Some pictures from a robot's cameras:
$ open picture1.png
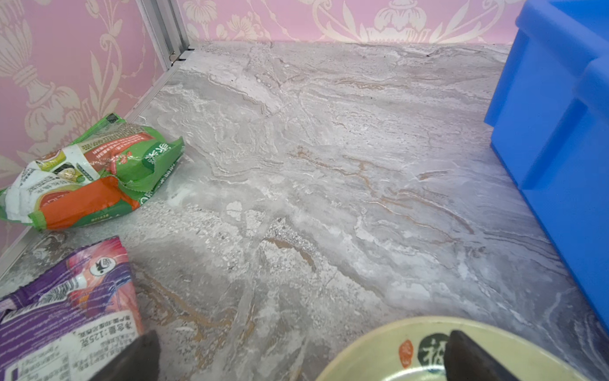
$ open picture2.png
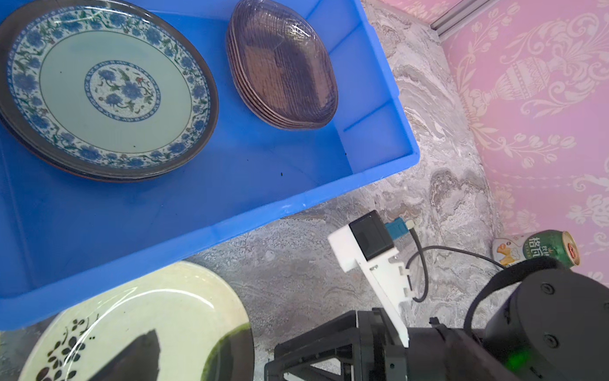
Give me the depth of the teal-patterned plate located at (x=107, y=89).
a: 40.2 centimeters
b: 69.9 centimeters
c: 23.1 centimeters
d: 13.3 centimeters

c

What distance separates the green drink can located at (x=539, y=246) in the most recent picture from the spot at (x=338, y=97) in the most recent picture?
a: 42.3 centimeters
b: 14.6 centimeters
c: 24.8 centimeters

a

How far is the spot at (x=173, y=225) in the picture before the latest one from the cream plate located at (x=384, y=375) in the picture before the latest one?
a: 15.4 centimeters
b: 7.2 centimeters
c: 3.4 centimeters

a

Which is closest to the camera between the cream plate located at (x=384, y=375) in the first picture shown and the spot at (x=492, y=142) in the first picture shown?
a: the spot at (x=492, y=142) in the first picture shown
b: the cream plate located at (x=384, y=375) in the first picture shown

b

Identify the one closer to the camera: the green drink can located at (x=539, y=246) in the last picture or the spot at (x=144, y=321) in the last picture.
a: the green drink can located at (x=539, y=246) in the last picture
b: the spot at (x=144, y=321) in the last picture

b

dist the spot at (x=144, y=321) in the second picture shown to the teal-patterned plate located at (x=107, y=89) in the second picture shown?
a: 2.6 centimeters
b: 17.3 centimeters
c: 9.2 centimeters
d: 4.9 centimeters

b

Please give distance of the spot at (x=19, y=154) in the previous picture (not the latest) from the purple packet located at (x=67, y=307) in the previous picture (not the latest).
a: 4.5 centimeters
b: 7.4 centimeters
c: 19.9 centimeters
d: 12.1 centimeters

c

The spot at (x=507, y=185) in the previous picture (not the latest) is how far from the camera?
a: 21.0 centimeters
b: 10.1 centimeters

a

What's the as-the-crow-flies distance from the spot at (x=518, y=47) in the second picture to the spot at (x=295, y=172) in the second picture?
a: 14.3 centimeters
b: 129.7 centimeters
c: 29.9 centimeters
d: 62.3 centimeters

d

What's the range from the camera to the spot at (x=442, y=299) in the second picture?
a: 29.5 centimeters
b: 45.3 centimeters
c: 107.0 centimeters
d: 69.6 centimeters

b

